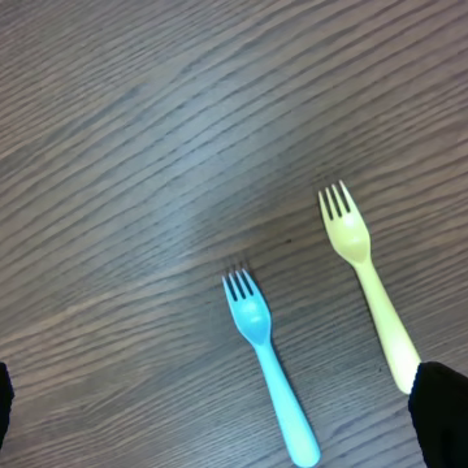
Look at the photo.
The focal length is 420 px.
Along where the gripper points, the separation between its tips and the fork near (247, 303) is 17.6 cm.
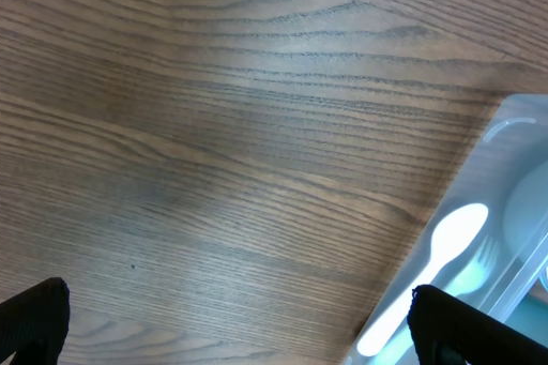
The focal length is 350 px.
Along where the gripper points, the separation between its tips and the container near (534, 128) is 17.5 cm.
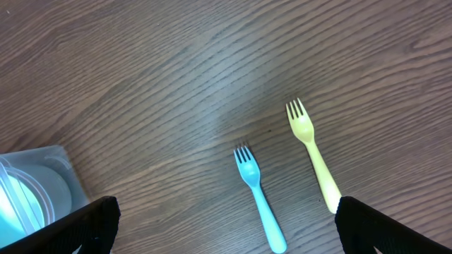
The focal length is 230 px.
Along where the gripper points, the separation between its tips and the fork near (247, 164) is 17.6 cm.
